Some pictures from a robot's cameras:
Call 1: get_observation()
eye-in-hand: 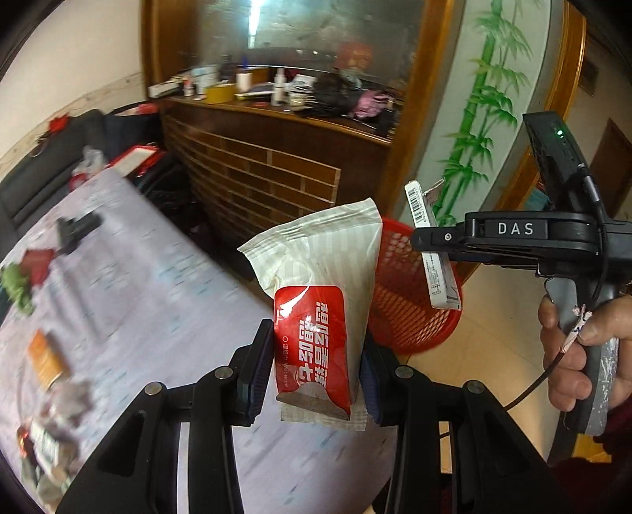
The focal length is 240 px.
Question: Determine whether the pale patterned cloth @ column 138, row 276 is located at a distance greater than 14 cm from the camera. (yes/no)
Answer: Yes.

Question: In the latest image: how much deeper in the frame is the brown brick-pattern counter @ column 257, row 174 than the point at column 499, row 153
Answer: 28.7 cm.

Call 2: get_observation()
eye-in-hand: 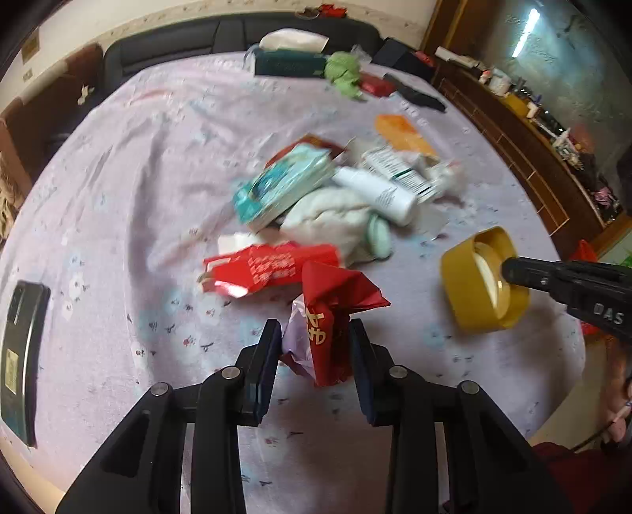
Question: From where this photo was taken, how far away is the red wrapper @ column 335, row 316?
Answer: 10.3 cm.

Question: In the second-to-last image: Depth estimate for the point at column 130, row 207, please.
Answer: 36.7 cm.

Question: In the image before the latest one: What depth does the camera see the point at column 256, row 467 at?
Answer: 16.5 cm.

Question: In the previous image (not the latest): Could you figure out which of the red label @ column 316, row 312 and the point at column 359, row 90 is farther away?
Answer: The point at column 359, row 90.

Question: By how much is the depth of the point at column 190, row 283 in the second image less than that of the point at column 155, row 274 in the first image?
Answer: 12.7 cm.

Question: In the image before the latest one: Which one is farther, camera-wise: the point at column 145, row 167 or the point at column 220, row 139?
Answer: The point at column 145, row 167.

